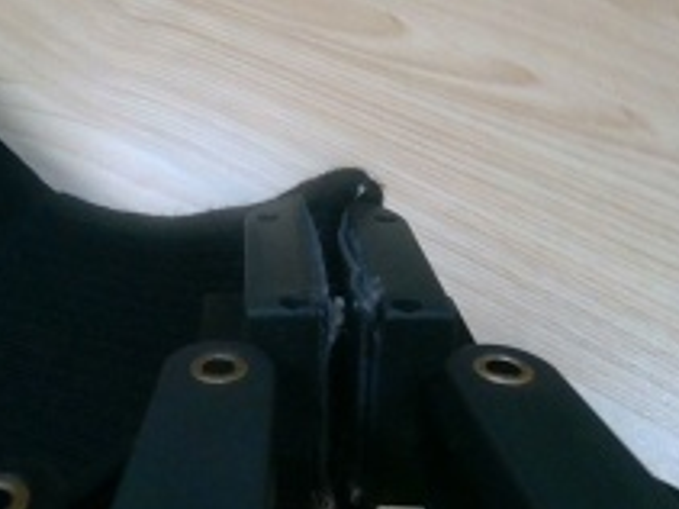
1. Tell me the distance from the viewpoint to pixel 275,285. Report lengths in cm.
Approximately 8.2 cm.
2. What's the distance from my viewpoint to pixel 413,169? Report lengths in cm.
Looks like 22.6 cm.
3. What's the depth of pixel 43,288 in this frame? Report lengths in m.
Somewhere near 0.192 m.
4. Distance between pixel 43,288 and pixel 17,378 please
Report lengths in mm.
I'd say 27 mm.
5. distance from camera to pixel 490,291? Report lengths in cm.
That's 20.7 cm.
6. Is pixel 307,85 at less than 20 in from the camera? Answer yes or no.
Yes
